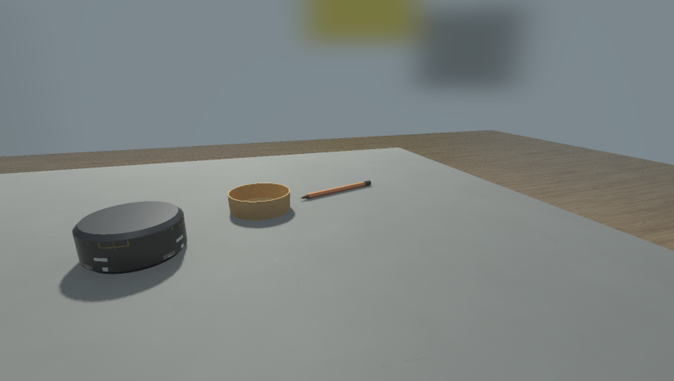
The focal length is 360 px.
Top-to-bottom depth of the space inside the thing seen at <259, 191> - 2 centimetres
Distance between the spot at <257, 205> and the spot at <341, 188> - 14 centimetres
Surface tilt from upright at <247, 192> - 2 degrees
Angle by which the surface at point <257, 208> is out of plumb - 2 degrees
